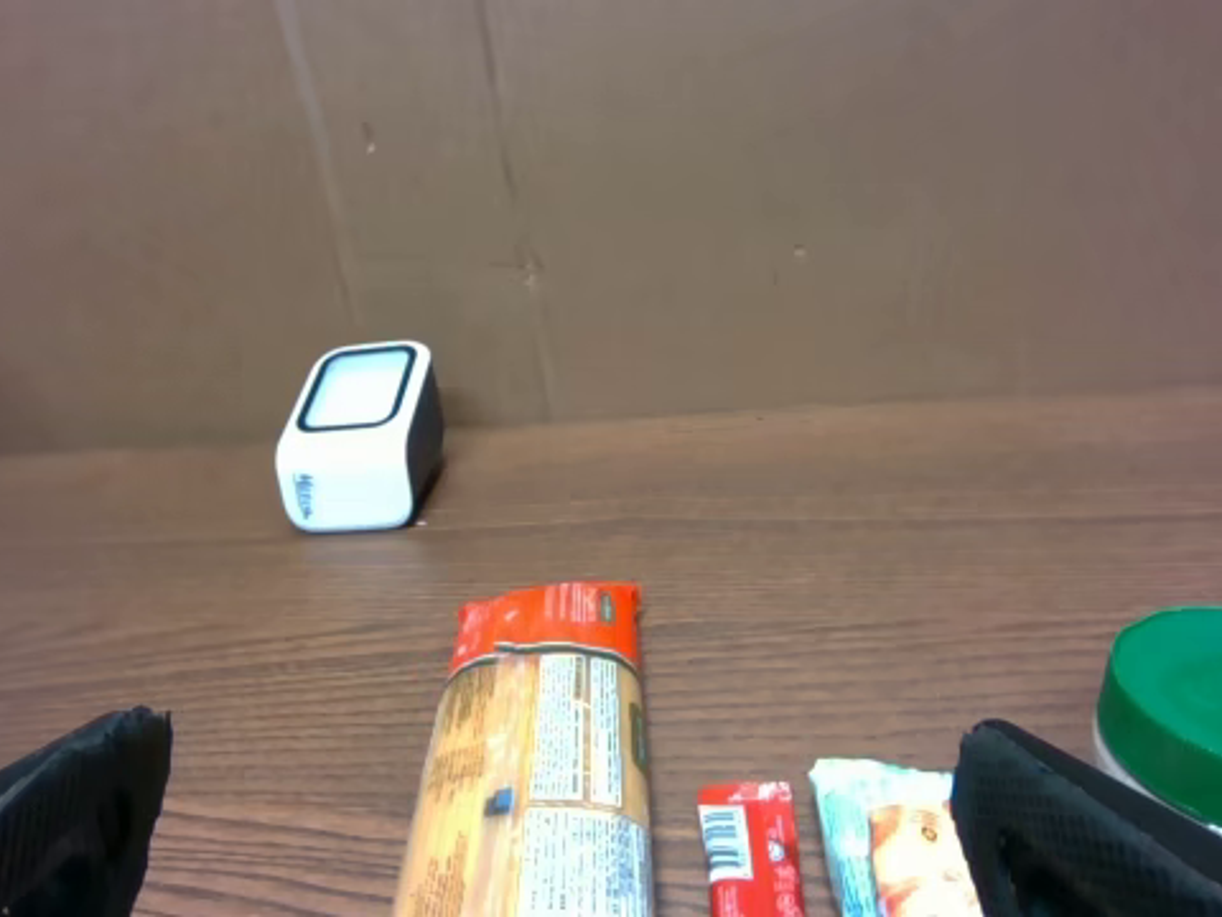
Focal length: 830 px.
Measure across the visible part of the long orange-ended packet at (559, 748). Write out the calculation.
Physical size ≈ 8.3 cm
Edge pixels: (431, 748), (645, 748)
Size in the image = 645 - 431 = 214 px
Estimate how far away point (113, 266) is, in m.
0.673
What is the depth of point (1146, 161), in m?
0.496
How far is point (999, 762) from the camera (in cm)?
8.6
